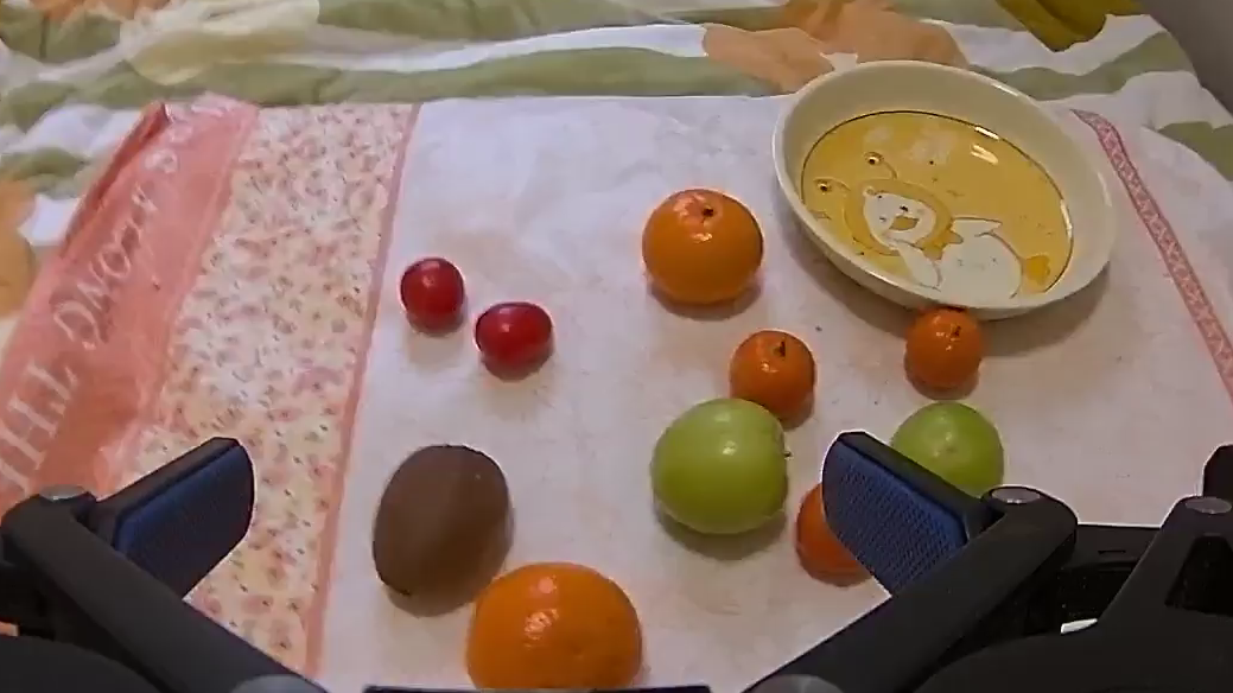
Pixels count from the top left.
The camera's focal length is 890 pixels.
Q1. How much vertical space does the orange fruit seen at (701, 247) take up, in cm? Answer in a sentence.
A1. The orange fruit seen at (701, 247) rises 4.1 cm from the bed.

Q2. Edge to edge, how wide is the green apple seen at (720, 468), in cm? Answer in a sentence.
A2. To grasp the green apple seen at (720, 468), the gripper must open about 5.1 cm.

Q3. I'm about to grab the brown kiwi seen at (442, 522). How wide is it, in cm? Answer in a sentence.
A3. The real-world width of the brown kiwi seen at (442, 522) is close to 5.3 cm.

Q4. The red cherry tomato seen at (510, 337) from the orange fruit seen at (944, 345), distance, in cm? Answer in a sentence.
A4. The real-world distance between the red cherry tomato seen at (510, 337) and the orange fruit seen at (944, 345) is approximately 19.5 cm.

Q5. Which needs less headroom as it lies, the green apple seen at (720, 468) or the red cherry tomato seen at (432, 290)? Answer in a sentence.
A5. Of the green apple seen at (720, 468) and the red cherry tomato seen at (432, 290), the red cherry tomato is less tall.

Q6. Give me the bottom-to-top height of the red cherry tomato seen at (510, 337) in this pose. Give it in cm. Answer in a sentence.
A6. The red cherry tomato seen at (510, 337) rises 2.1 cm from the bed.

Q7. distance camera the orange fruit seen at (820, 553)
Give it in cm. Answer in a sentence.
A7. The distance between the lens and the orange fruit seen at (820, 553) is 31.2 cm.

